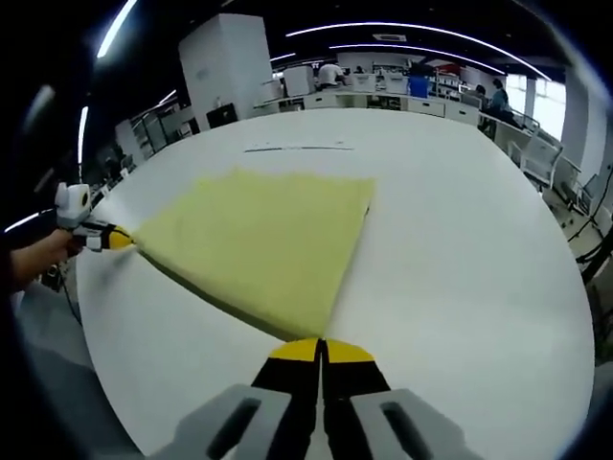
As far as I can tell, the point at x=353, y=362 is 8.1cm from the camera.
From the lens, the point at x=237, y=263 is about 17.8cm away.
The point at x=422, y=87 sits 142.0cm from the camera.
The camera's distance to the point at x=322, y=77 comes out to 308.8cm.
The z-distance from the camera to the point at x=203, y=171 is 44.4cm.
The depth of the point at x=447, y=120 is 61.2cm.
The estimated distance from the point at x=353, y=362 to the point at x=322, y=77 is 461.3cm.
